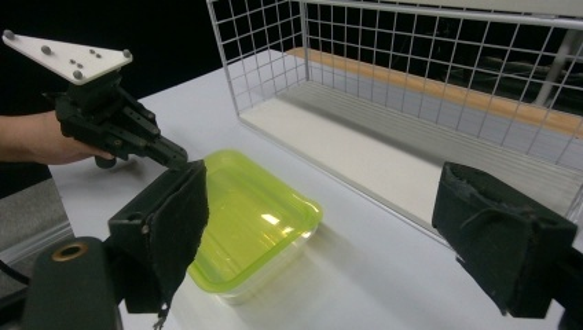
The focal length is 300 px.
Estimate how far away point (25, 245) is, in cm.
109.4
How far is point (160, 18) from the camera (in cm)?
102.2
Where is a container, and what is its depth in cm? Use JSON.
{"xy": [250, 220], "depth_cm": 30.6}
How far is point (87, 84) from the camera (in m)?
0.274
